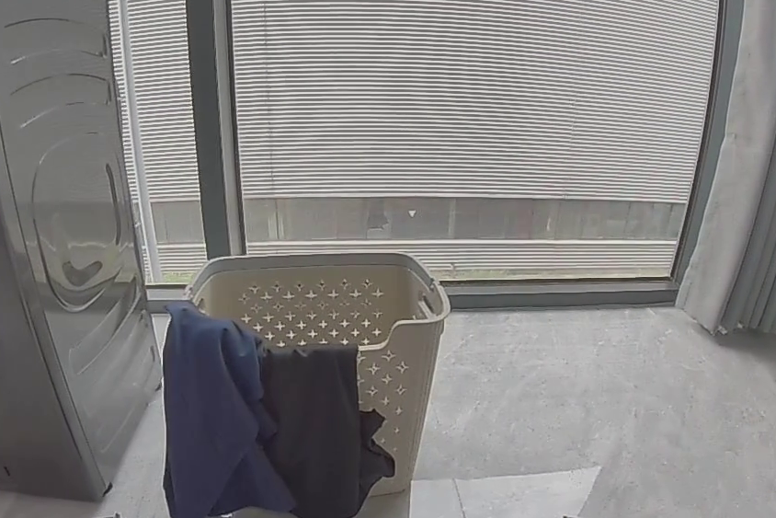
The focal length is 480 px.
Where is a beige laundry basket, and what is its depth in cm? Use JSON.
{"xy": [384, 305], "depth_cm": 86.6}
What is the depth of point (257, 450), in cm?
62.4
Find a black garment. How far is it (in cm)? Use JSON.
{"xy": [323, 447], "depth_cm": 63.0}
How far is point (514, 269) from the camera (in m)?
1.425
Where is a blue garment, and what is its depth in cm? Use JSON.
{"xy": [219, 472], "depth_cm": 61.4}
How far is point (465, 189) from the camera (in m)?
1.313
